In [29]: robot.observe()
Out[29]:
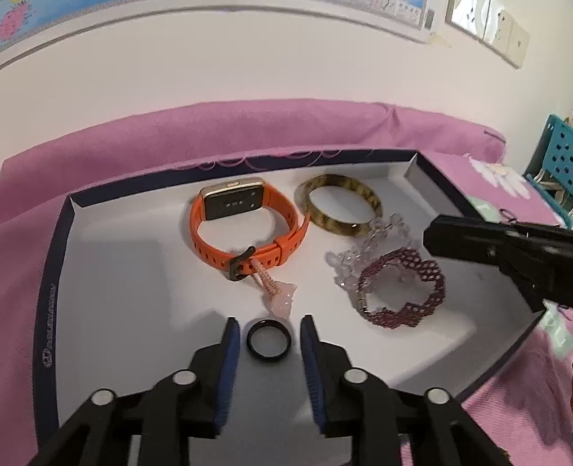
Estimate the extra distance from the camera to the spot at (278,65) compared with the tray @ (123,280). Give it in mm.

91

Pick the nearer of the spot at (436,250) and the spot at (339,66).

spot at (436,250)

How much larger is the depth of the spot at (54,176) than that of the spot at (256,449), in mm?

89

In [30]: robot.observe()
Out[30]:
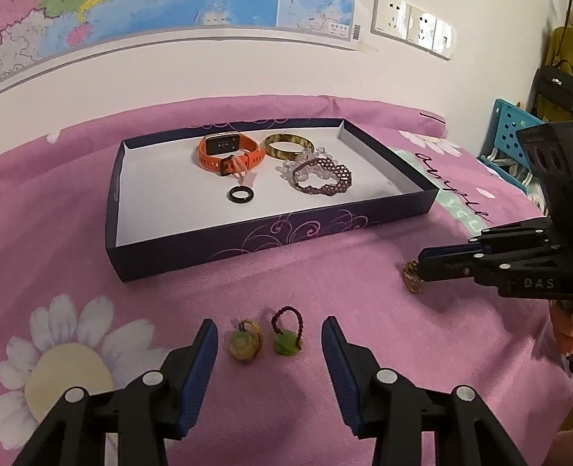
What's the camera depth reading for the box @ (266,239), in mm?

195

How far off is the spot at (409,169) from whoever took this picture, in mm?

285

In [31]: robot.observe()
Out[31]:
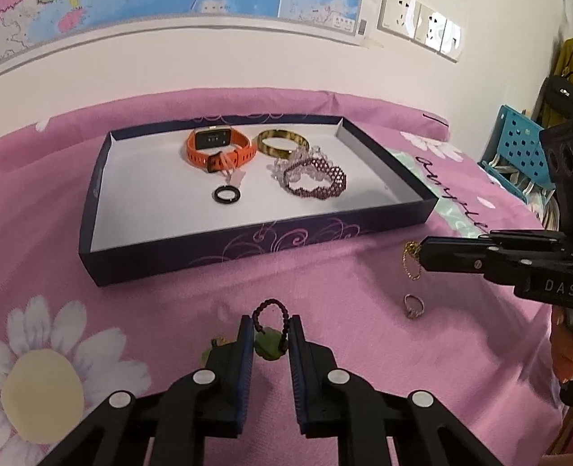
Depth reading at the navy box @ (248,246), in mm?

178

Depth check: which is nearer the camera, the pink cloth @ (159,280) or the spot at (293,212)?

pink cloth @ (159,280)

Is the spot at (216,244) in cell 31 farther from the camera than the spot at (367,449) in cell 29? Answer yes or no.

yes

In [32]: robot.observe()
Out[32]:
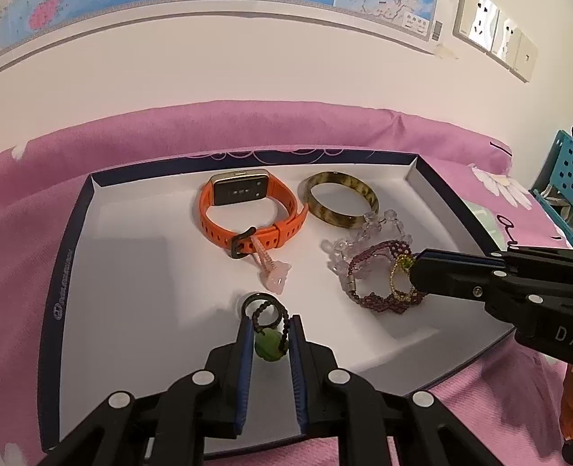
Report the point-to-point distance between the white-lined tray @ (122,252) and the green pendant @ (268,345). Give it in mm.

113

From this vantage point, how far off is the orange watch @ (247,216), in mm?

194

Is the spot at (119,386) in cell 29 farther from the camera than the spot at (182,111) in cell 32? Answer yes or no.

no

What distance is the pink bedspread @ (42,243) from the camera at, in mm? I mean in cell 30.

171

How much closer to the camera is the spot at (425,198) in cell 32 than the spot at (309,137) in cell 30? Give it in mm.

115

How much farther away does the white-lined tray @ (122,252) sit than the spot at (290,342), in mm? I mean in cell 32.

55

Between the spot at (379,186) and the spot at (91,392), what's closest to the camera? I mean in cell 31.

spot at (91,392)

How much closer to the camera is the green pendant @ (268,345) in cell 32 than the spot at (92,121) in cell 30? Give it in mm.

171

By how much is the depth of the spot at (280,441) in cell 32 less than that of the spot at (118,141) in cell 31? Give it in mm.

171

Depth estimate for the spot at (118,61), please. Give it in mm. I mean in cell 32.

184

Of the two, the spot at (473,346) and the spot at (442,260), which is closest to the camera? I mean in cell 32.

spot at (442,260)

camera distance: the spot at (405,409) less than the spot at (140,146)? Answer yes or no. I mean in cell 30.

yes

